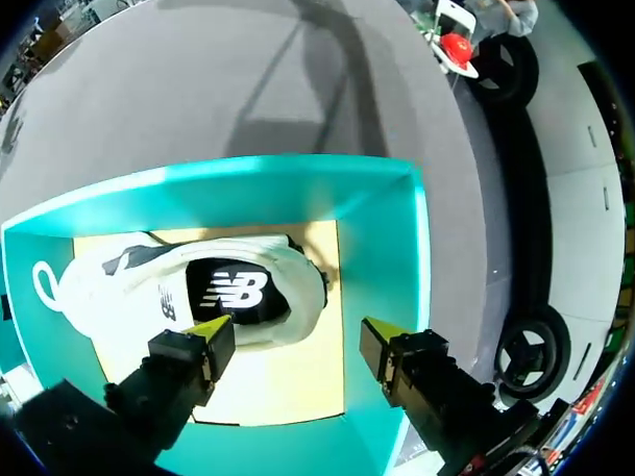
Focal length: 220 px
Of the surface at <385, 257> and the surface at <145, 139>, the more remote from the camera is the surface at <145, 139>.
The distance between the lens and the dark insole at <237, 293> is seventeen centimetres.
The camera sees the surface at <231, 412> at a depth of twenty centimetres.
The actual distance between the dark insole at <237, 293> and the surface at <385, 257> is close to twelve centimetres.
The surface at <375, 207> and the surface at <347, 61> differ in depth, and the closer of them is the surface at <375, 207>.
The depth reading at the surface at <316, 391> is twenty-three centimetres.
